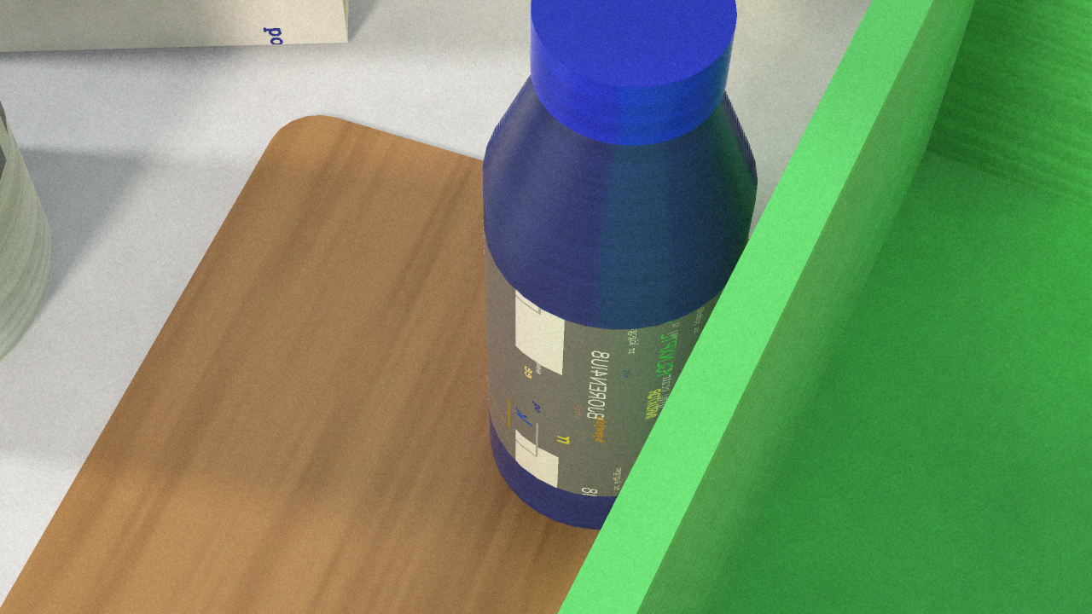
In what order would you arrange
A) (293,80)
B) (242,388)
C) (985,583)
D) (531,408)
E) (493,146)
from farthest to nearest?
(293,80) > (242,388) > (985,583) > (531,408) > (493,146)

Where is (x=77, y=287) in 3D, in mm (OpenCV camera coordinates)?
(-104, -4, 366)

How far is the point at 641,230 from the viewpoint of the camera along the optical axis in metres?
0.25

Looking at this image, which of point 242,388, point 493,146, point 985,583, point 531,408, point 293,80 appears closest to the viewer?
point 493,146

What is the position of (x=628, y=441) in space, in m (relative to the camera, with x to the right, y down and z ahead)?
(0.015, 0.025, 0.303)

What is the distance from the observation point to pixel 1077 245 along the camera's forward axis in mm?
371

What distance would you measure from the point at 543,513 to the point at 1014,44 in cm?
13.9

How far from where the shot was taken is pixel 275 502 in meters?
0.34

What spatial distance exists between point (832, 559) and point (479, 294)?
3.78 inches

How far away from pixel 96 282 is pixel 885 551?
0.18 meters

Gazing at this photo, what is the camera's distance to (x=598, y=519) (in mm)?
330

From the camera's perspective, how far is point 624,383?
285 mm

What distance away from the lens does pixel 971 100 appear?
366 millimetres

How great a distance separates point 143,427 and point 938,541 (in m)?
0.16

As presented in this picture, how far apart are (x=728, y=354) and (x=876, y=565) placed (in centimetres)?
12.7

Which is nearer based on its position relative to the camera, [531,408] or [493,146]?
[493,146]

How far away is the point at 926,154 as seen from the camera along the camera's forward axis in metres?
0.38

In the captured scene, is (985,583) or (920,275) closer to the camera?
(985,583)

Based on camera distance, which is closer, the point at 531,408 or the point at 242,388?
the point at 531,408

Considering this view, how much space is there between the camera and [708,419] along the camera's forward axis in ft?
0.69

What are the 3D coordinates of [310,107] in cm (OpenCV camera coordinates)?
(-5.6, -4.8, 39.5)

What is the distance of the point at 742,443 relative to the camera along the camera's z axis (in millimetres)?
240

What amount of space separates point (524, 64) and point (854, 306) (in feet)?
0.34
